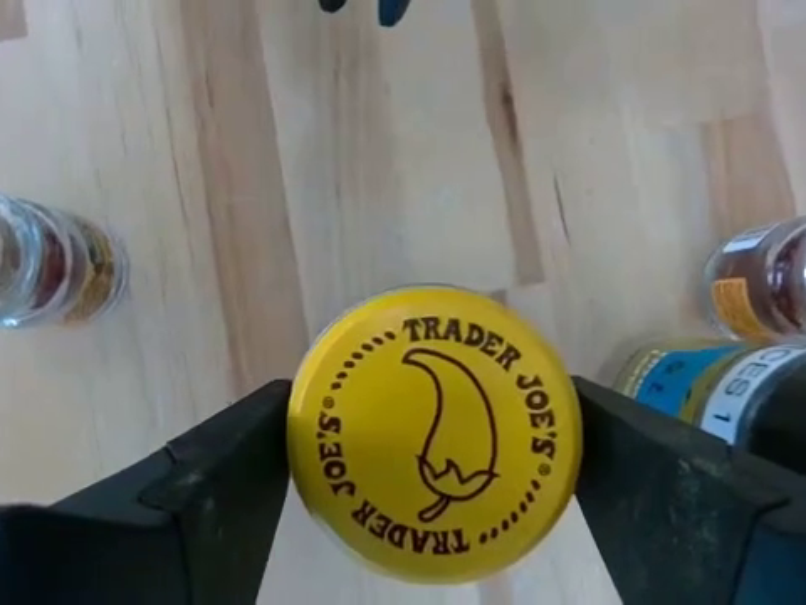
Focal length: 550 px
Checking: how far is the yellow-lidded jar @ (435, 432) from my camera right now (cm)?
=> about 8.4 centimetres
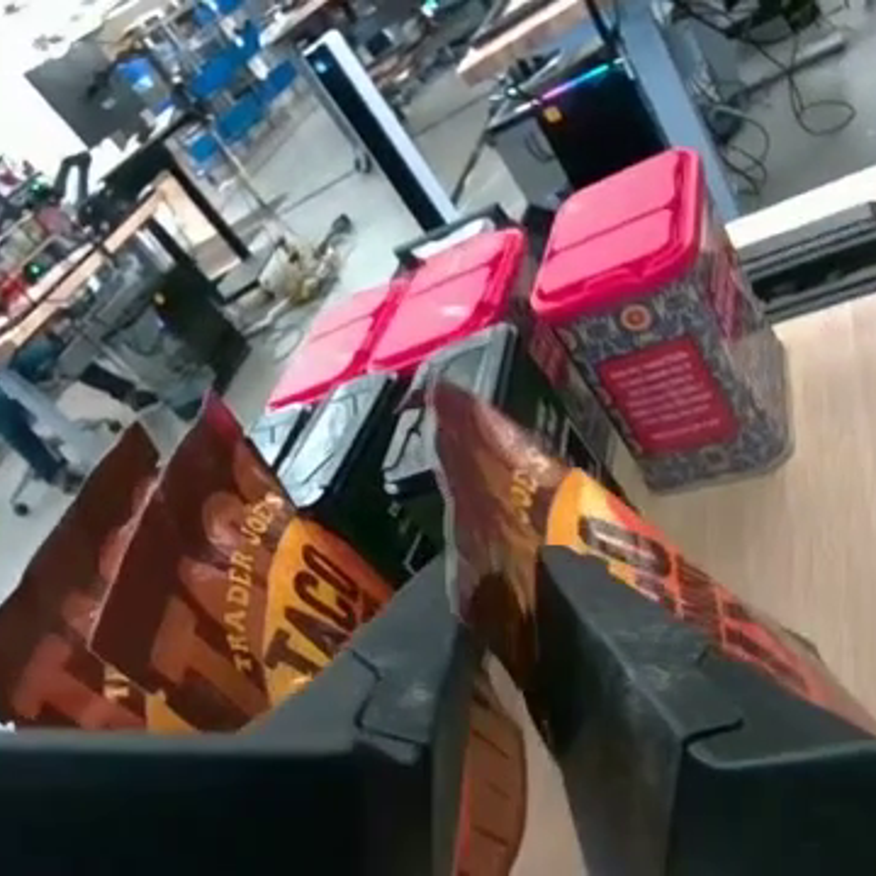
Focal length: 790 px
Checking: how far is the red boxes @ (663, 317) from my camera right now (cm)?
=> about 20.5 centimetres
